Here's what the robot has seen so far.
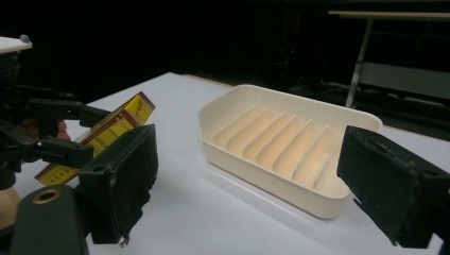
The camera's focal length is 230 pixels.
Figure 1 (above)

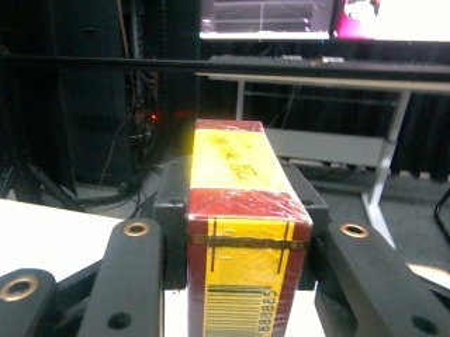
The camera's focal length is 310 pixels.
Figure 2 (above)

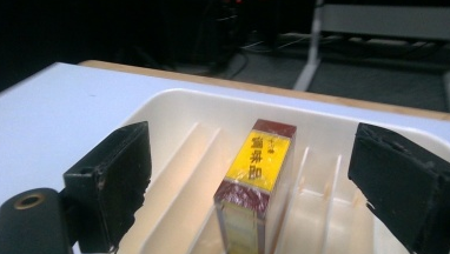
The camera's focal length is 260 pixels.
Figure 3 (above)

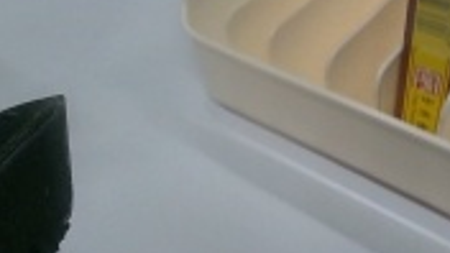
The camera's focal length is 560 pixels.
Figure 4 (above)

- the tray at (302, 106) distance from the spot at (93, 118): 12 centimeters.
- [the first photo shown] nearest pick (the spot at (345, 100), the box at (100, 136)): The box at (100, 136).
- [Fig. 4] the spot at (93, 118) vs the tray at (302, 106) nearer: The tray at (302, 106).
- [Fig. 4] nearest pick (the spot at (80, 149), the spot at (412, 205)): The spot at (412, 205).
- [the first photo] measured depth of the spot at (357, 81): 162 centimeters.
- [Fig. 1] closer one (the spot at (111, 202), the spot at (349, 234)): The spot at (111, 202).
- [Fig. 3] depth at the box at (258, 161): 12 centimeters.
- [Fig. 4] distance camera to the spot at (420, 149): 21 centimeters.
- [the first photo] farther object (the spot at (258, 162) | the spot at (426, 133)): The spot at (426, 133).
